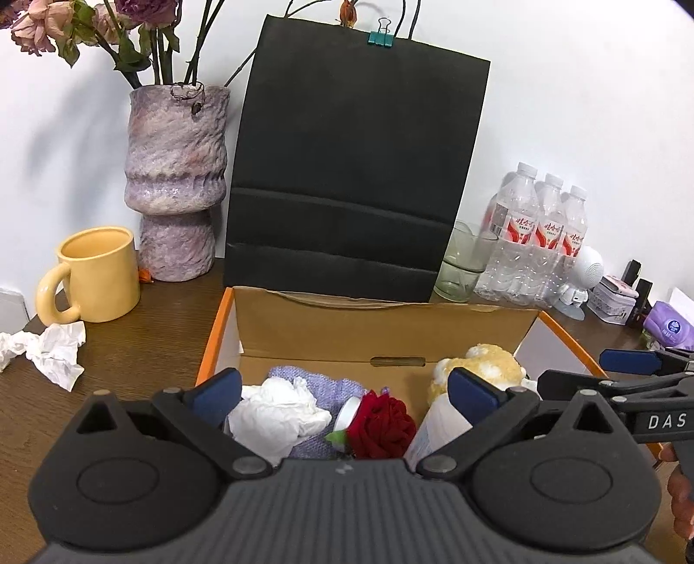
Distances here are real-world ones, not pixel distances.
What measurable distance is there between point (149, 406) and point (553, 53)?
0.637 m

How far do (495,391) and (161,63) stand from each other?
39.5 cm

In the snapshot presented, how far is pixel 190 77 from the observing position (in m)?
0.266

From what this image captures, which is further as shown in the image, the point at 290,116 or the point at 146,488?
the point at 290,116

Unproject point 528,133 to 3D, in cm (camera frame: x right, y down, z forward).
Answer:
(29.2, -25.1, 41.3)

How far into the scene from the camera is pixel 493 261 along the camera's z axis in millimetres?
468

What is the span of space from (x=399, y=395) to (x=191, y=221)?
0.305 m

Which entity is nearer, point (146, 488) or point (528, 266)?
point (146, 488)

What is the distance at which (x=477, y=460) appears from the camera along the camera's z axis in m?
0.060

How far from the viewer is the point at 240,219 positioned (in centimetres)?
33.9

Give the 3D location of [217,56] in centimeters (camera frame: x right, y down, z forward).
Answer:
(-17.5, -32.1, 33.3)

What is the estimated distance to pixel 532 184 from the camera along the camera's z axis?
0.423m

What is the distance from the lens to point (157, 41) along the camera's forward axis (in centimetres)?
22.1

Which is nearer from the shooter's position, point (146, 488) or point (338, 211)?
point (146, 488)

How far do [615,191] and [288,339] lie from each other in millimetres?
666

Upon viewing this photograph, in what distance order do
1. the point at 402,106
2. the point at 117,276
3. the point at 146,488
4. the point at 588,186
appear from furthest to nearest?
the point at 588,186 > the point at 402,106 > the point at 117,276 > the point at 146,488

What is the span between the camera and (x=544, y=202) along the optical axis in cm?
43.7

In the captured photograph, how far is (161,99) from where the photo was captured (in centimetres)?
25.4

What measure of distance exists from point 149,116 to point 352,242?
0.273 meters

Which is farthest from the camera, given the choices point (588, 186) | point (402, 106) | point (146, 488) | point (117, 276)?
point (588, 186)

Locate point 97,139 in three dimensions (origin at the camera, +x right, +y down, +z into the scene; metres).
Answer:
(-0.398, -0.242, 0.363)

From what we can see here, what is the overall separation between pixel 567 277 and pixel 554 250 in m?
0.094

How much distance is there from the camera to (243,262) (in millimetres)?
361
